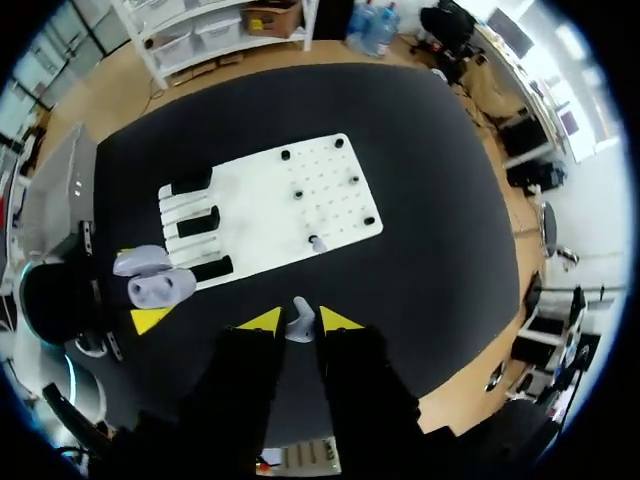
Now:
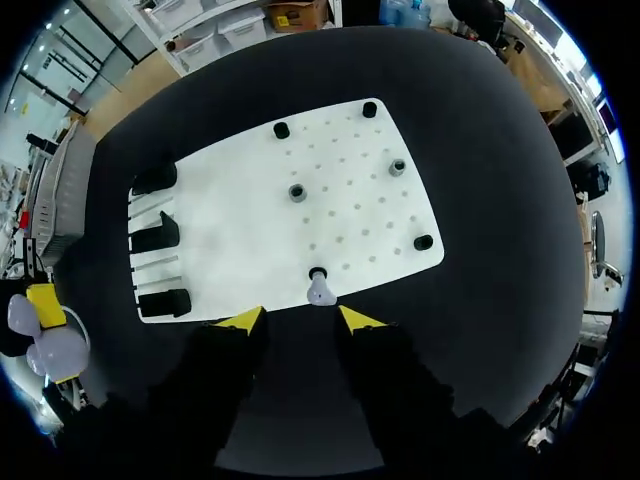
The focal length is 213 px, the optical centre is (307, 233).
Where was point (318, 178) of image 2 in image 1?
[308, 186]
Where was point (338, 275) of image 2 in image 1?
[324, 239]
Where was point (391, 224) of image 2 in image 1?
[351, 211]
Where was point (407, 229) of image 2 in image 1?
[360, 214]
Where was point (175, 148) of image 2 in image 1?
[199, 159]
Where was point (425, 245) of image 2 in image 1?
[370, 222]
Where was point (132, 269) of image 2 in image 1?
[167, 252]
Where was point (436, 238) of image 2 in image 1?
[377, 218]
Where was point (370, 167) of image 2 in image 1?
[338, 179]
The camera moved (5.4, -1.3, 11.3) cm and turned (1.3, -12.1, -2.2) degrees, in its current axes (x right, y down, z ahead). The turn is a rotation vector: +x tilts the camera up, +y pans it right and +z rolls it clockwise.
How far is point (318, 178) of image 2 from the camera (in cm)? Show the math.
Match in image 1: (308, 186)
Lens distortion: small
With the camera's turn undone = (308, 186) rotated by (-1.3, 12.1, 2.2) degrees = (355, 191)
Parallax in x = 355 − 318 = 37 px
Pixels from centre = 355 − 307 = 48 px
Depth = (focal length × move right − pixels from centre × move ahead) ÷ parallax = (213 × 5.4 − 48 × 11.3) ÷ 37 = (1150.2 − 542.4) ÷ 37 = 607.8 ÷ 37 = 16.4 cm
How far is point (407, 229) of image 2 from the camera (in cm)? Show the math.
Match in image 1: (360, 214)
Lens distortion: too large to triangulate
Estimated depth ≈ 14.6 cm
